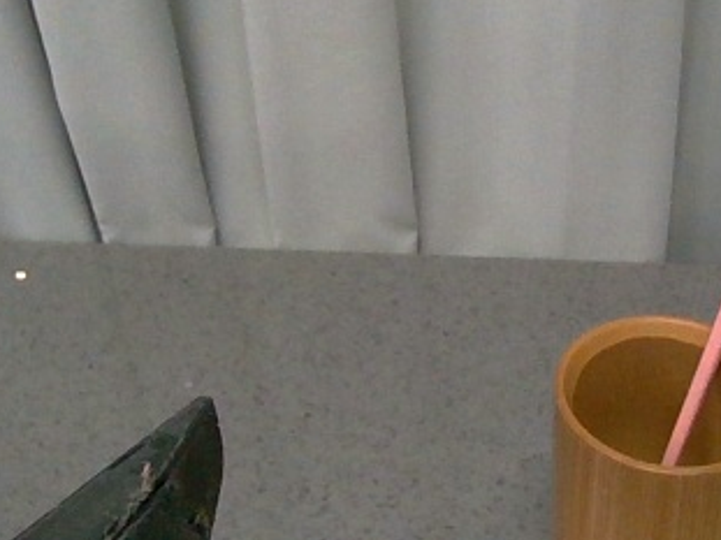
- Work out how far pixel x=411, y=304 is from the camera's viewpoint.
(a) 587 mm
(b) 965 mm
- a
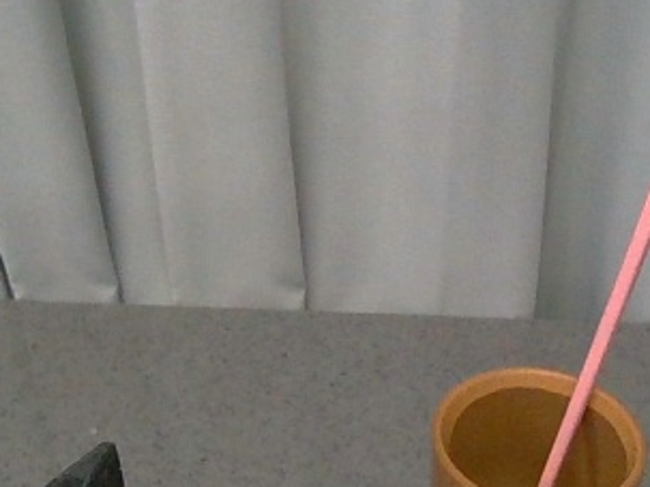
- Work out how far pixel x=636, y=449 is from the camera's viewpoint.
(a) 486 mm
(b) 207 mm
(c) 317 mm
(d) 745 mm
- c
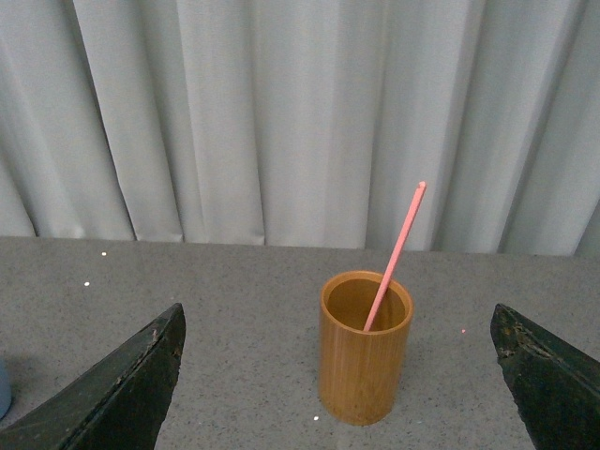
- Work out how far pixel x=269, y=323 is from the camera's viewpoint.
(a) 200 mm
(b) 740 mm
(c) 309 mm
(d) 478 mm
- d
